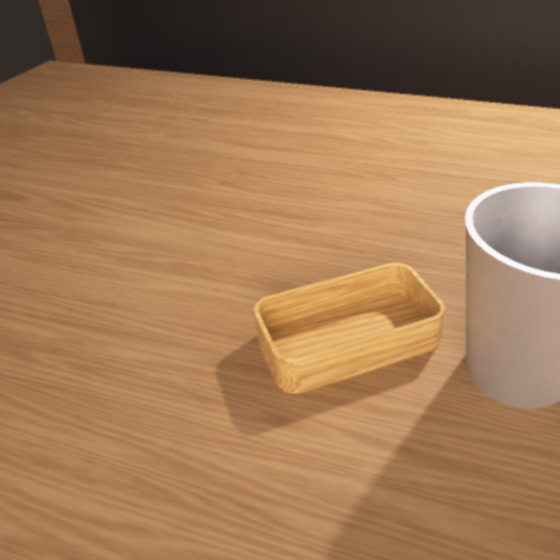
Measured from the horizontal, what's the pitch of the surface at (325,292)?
90°.
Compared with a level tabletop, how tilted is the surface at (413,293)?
89°.
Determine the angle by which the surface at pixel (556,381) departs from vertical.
8°.
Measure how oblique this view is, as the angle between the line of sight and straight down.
52°.
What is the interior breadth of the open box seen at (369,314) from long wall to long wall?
5 cm.
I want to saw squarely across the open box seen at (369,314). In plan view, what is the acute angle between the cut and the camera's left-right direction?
74°.
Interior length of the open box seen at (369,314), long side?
10 cm.
